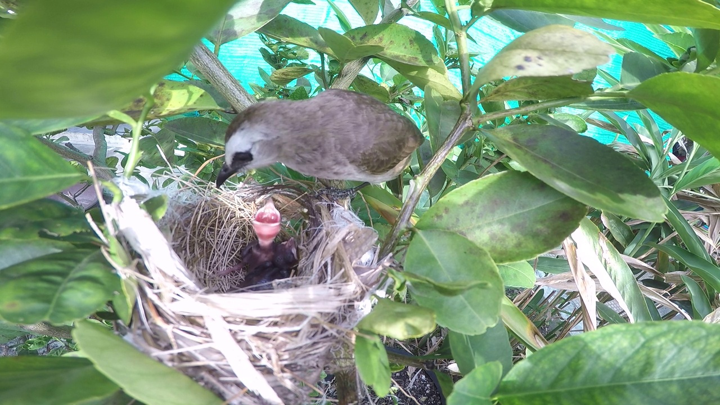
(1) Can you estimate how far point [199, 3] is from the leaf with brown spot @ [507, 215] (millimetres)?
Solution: 211 mm.
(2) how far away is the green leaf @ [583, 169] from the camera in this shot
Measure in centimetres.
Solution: 30 cm.
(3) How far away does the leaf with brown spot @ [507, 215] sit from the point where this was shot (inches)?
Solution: 12 in.
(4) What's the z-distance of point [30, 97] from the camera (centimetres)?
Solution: 18 cm.
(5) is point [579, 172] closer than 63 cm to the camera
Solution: Yes.
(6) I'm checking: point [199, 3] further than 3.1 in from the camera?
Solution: Yes.
